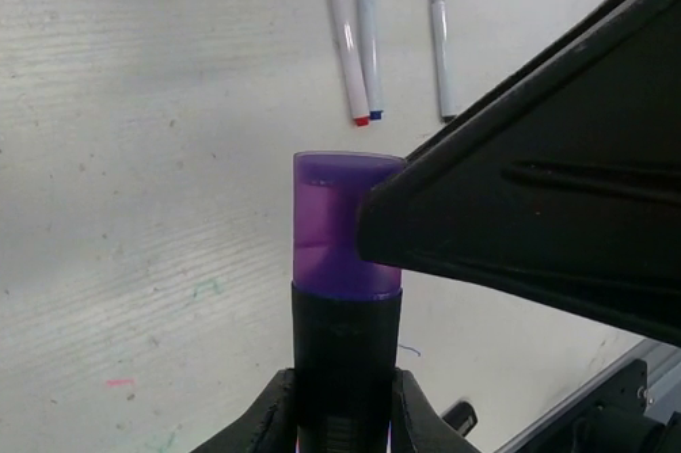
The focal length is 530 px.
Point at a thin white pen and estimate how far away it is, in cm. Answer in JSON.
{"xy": [350, 61], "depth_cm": 29.2}
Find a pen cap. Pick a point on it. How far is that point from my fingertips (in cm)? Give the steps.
Where the fingertips would meet: at (349, 374), depth ≈ 14.8 cm
Pen cap: at (333, 181), depth ≈ 11.7 cm
Ahead = object depth − fingertip depth = 11.7 − 14.8 = -3.1 cm
Right of the fingertips ≈ -0.2 cm
Down from the fingertips ≈ -4.8 cm
Distance = √(ahead² + right² + down²) = √((-3.1)² + (-0.2)² + (-4.8)²) = 5.7 cm
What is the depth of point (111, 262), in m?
0.24
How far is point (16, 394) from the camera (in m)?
0.23
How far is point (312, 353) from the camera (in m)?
0.13
